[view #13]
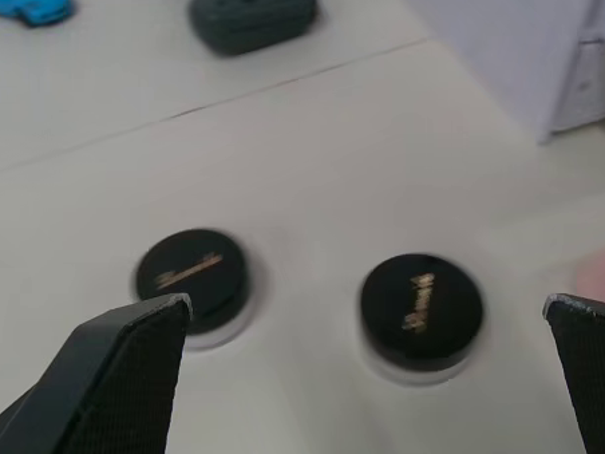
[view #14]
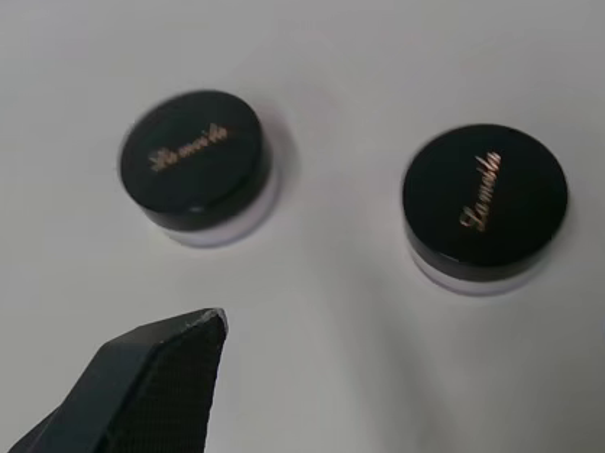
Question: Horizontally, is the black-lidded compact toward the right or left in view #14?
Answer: right

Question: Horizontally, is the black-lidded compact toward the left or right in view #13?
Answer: right

